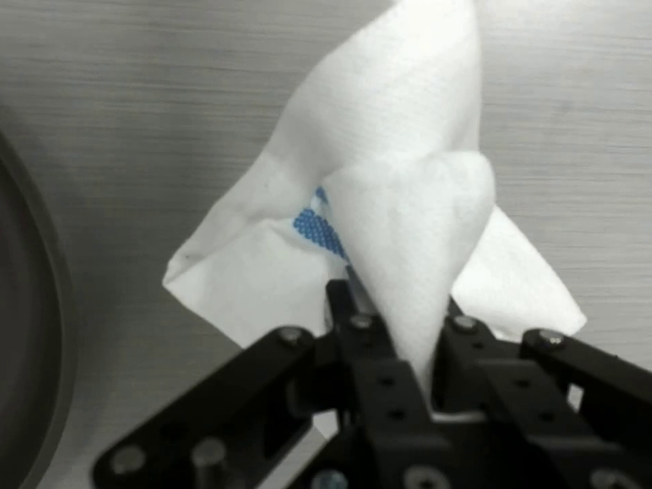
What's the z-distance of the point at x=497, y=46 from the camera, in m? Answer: The point at x=497, y=46 sits about 0.284 m away.
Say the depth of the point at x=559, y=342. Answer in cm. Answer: 12.3 cm.
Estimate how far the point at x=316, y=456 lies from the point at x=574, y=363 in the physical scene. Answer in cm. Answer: Approximately 6.5 cm.
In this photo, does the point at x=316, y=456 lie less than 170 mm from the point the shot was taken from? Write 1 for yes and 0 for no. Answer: 1
